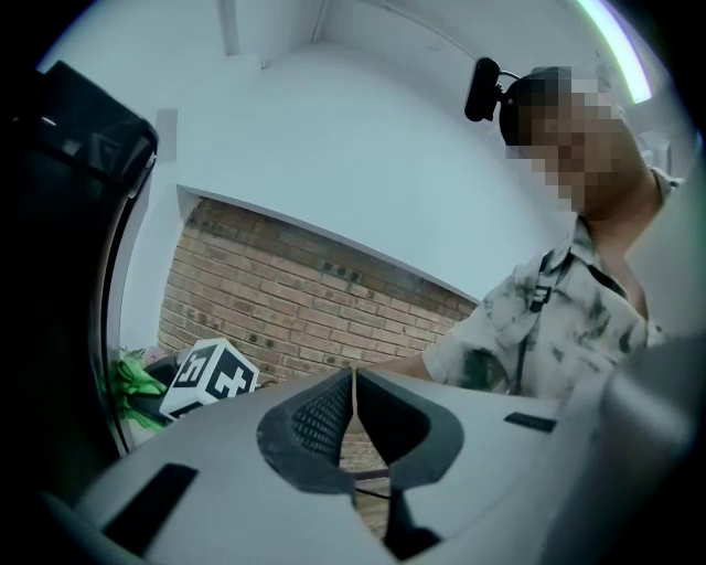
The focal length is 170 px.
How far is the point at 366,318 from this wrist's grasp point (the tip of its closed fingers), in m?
0.70

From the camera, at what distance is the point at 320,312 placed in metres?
0.74

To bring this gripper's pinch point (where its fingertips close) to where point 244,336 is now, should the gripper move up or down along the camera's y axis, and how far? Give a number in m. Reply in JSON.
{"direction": "down", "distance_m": 0.178}

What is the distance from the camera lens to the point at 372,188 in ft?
2.25

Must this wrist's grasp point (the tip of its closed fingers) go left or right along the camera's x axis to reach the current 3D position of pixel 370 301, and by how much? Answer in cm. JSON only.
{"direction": "right", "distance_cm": 7.5}

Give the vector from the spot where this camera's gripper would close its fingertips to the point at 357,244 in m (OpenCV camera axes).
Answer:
(0.012, -0.215, 0.563)

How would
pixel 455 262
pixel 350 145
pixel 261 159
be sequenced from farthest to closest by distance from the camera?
pixel 455 262
pixel 350 145
pixel 261 159

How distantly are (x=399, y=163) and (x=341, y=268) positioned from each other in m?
0.62

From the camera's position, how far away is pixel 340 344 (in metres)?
0.76

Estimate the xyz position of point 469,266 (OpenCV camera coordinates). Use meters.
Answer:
(0.680, -0.100, 0.856)

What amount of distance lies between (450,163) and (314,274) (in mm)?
1076

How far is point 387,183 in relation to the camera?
708 mm

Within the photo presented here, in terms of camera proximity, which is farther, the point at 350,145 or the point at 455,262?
the point at 455,262

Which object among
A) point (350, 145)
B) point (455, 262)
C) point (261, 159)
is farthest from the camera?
point (455, 262)

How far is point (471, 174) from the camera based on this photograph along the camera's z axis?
2.924ft

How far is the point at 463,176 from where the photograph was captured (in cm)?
86.6

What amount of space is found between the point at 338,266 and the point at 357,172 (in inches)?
17.34

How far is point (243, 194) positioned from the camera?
538 millimetres

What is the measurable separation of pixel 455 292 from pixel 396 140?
36.01 inches

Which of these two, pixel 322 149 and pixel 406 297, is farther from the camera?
pixel 406 297

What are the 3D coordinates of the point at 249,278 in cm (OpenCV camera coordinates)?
(-44.7, -2.1, 65.4)

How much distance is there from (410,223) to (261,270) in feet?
2.33

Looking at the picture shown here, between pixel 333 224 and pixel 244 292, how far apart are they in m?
0.48

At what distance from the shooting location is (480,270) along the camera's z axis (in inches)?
34.96

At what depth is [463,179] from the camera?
2.833ft

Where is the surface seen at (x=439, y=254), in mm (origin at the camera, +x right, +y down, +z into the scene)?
(442, -149, 787)
